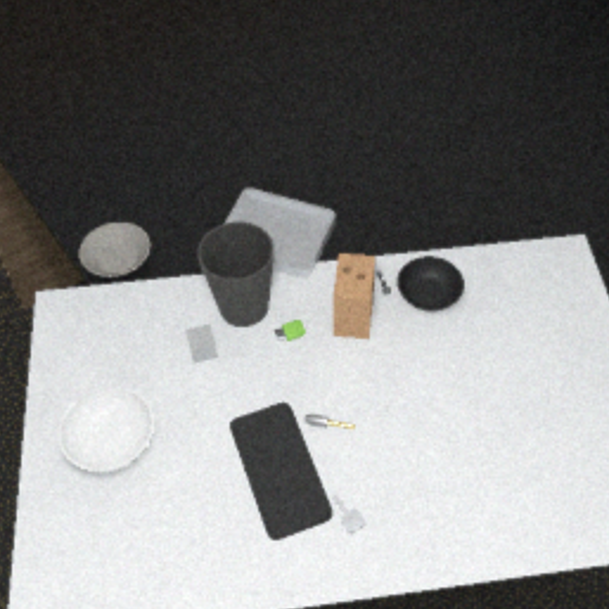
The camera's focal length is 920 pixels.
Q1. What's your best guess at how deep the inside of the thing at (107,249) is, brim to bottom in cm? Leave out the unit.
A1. 1.7

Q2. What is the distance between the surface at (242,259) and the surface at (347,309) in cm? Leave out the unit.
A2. 14.2

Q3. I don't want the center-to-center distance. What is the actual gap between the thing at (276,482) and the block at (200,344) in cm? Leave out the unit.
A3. 8.4

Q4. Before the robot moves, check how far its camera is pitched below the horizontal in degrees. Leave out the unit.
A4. 54

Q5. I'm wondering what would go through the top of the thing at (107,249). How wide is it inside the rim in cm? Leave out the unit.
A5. 7.9

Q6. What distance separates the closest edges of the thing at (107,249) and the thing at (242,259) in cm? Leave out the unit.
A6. 9.9

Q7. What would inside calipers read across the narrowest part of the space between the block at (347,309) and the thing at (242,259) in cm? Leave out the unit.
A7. 7.0

